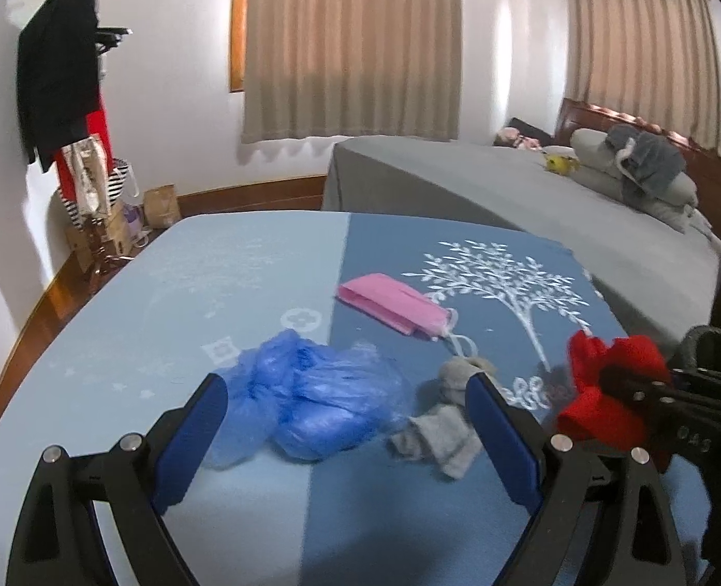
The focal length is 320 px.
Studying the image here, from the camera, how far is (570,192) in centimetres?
102.9

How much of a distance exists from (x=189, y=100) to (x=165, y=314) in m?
1.927

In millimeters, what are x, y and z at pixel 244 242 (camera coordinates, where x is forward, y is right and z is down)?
(365, -140, -62)

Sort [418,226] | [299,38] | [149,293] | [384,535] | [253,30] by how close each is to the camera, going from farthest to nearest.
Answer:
[299,38], [253,30], [418,226], [149,293], [384,535]

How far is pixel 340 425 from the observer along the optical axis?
5.62 inches

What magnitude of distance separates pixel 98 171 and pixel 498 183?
149.6 centimetres

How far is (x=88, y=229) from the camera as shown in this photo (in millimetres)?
957

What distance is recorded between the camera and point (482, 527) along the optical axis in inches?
4.66

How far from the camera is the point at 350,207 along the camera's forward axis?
1.560 meters

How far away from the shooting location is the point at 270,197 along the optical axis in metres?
2.041

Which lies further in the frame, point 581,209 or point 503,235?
point 581,209

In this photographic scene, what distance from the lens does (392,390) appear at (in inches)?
6.33

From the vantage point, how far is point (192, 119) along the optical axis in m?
1.555

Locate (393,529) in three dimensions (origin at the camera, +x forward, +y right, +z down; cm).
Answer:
(12.1, 1.7, 11.3)

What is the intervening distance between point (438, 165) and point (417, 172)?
0.289 feet

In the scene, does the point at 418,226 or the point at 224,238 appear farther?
the point at 418,226

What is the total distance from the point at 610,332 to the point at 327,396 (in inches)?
11.38

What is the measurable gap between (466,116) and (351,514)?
2.881m

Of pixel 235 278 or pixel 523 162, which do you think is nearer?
pixel 235 278

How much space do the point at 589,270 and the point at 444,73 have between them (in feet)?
7.159

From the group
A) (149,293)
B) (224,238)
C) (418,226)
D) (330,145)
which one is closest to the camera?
(149,293)

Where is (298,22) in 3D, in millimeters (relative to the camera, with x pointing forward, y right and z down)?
(1406, -358, -1672)

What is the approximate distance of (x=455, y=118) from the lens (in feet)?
7.189
